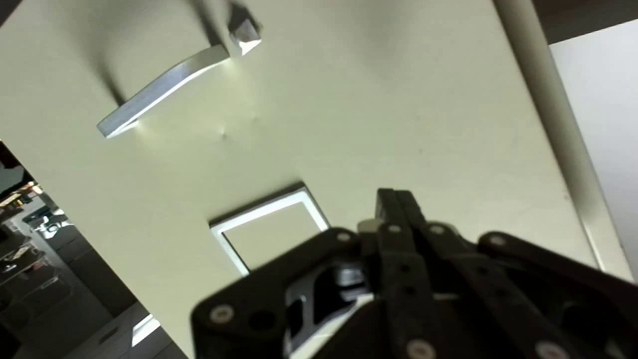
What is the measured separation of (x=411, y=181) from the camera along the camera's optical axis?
0.213 m

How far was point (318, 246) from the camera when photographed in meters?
0.114

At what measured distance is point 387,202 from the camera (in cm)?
15.0

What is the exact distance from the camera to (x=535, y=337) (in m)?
0.072

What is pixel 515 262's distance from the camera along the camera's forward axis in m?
0.111

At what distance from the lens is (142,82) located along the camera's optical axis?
0.255 m

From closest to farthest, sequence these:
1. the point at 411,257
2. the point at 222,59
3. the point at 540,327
the point at 540,327, the point at 411,257, the point at 222,59

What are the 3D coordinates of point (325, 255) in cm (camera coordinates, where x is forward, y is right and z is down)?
(11.0, 0.1, 2.2)

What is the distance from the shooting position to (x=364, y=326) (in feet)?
0.280

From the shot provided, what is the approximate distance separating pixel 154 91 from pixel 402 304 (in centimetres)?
18.5

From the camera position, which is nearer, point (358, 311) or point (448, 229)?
point (358, 311)

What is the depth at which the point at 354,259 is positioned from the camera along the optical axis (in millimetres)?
119

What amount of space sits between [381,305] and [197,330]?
0.043 metres

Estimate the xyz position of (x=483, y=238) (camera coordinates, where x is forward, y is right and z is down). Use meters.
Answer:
(0.122, 0.054, 0.019)

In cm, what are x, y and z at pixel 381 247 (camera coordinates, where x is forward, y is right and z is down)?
(11.4, 1.8, 2.1)

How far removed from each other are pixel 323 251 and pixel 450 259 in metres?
0.037

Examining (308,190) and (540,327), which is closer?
(540,327)

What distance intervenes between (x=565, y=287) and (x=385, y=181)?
12.4 centimetres

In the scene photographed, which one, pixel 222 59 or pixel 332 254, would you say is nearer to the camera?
pixel 332 254

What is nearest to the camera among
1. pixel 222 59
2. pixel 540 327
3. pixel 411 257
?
pixel 540 327

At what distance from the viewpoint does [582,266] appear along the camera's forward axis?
0.107 meters

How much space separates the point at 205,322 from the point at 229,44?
180mm
